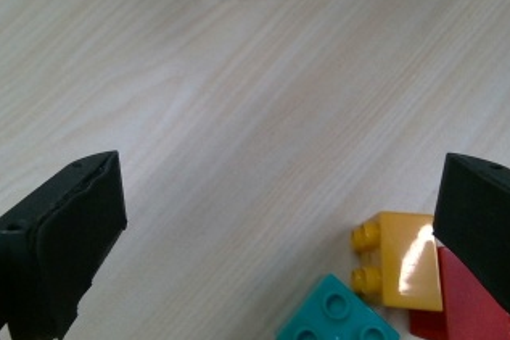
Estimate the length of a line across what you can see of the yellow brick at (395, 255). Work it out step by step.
Physical size ≈ 3.1 cm
Opposite edges: (394, 213), (397, 306)
Size in pixels = √((397 − 394)² + (306 − 213)²) = 93 px
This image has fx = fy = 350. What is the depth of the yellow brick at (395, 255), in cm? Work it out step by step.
Depth = focal length × physical size / size in pixels = 350 × 3.1 / 93 = 11.7 cm
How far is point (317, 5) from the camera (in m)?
0.20
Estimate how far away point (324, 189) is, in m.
0.16
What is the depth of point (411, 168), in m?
0.16
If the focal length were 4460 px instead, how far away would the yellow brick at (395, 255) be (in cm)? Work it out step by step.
Depth = focal length × physical size / size in pixels = 4460 × 3.1 / 93 = 148.7 cm
